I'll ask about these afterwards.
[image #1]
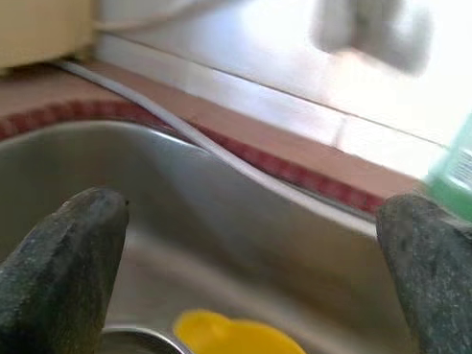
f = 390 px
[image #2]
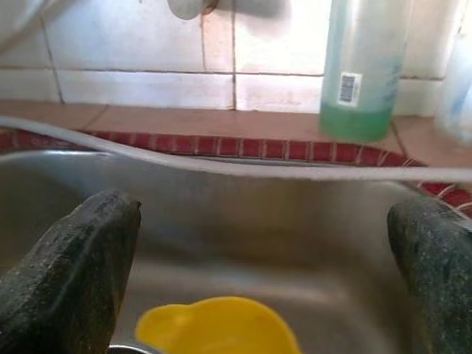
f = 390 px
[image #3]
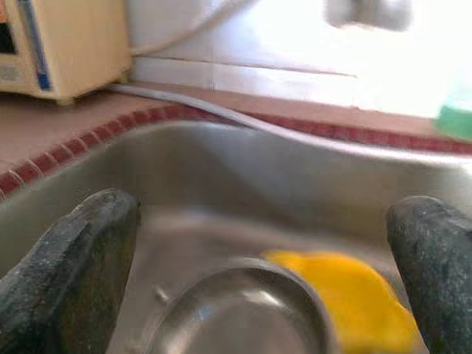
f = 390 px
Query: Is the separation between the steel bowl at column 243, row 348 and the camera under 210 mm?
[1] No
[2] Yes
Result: 1
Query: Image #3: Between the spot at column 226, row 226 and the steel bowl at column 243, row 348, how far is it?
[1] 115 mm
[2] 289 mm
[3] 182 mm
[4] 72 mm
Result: 3
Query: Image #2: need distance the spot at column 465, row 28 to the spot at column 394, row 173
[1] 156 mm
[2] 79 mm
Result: 1
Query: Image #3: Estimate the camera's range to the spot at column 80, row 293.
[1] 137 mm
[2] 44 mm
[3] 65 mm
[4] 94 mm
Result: 3
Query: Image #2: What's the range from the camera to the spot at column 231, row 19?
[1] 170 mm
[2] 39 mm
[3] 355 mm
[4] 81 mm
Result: 3
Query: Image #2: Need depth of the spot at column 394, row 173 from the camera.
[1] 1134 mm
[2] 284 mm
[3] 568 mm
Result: 2
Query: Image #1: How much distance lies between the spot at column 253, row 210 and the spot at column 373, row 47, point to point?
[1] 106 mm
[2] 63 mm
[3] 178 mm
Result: 3
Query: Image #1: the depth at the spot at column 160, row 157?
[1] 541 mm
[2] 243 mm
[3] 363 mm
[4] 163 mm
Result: 3
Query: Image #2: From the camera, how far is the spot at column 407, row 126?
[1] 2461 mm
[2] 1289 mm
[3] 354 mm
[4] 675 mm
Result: 3
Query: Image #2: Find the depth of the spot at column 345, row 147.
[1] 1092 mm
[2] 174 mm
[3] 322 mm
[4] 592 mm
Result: 3
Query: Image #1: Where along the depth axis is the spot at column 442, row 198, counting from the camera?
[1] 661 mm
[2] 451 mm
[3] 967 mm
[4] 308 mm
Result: 4
